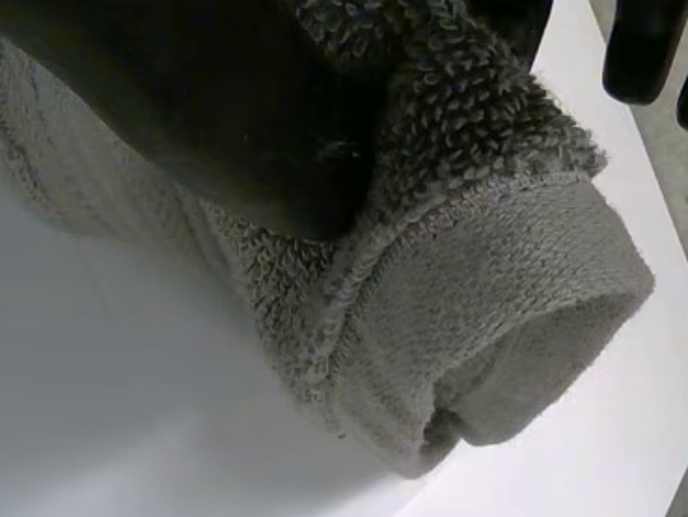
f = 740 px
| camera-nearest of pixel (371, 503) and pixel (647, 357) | pixel (371, 503) |
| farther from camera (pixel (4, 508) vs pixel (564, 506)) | pixel (564, 506) |
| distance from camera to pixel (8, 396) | 179 millimeters |
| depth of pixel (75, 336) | 192 millimeters |
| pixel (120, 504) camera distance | 188 millimeters |
